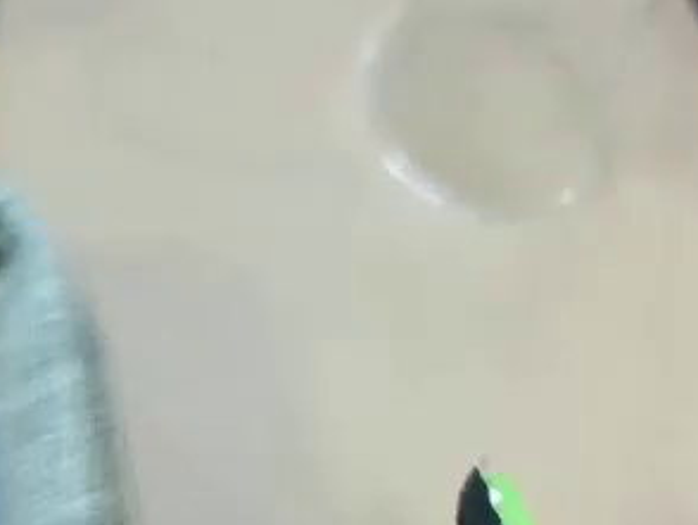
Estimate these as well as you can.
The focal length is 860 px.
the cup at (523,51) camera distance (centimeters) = 31.8
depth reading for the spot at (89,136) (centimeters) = 27.7
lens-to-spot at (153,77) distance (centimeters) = 29.0
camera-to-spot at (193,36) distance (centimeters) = 29.9
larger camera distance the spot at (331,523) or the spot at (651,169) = spot at (651,169)
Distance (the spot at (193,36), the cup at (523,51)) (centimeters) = 12.2
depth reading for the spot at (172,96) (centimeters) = 28.8
